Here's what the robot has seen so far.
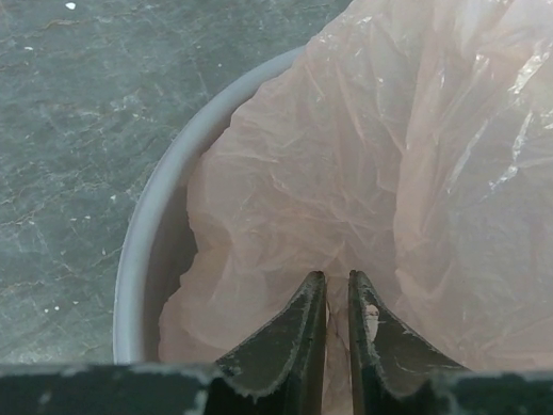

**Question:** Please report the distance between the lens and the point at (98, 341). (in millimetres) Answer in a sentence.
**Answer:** From the lens, the point at (98, 341) is about 397 mm away.

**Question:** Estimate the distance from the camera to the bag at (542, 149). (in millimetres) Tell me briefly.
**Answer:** The camera depth at the bag at (542, 149) is 182 mm.

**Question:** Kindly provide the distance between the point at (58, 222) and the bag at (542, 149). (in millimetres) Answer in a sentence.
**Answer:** Going straight from the point at (58, 222) to the bag at (542, 149) covers 370 mm.

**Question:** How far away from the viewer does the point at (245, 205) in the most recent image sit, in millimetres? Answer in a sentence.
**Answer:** Relative to the camera, the point at (245, 205) in the most recent image sits at a depth of 174 mm.

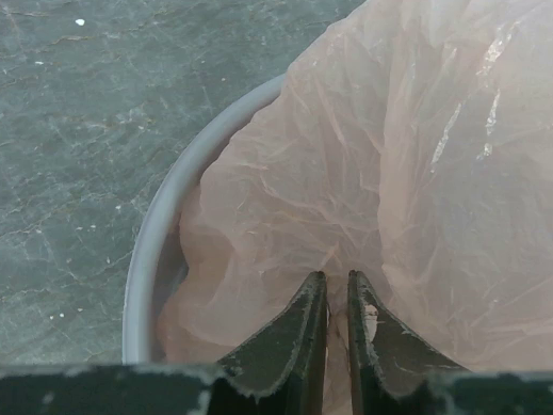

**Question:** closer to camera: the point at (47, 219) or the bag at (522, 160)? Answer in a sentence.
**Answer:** Comparing the point at (47, 219) and the bag at (522, 160), the smaller distance from the camera belongs to the bag at (522, 160).

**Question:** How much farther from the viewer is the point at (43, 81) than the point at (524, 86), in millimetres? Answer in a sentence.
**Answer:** The additional distance from the camera to the point at (43, 81), beyond the point at (524, 86), is 257 mm.

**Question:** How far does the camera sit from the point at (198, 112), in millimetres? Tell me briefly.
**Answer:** The point at (198, 112) sits 472 mm from the camera.

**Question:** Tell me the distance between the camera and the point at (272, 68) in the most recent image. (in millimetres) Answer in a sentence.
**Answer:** The distance between the lens and the point at (272, 68) in the most recent image is 505 mm.

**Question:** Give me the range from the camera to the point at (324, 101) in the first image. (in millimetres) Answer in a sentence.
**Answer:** From the lens, the point at (324, 101) in the first image is about 180 mm away.

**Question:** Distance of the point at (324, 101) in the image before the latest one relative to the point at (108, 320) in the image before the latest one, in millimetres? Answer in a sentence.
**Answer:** The distance separating the point at (108, 320) in the image before the latest one and the point at (324, 101) in the image before the latest one is roughly 304 mm.

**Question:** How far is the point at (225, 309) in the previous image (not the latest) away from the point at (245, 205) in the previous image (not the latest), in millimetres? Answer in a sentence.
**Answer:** Going straight from the point at (225, 309) in the previous image (not the latest) to the point at (245, 205) in the previous image (not the latest) covers 39 mm.

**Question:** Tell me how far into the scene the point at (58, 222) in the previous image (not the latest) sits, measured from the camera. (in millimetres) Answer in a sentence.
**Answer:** The camera is separated from the point at (58, 222) in the previous image (not the latest) by 408 mm.

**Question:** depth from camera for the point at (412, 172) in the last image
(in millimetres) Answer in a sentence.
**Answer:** In camera coordinates, the point at (412, 172) in the last image has a depth of 174 mm.

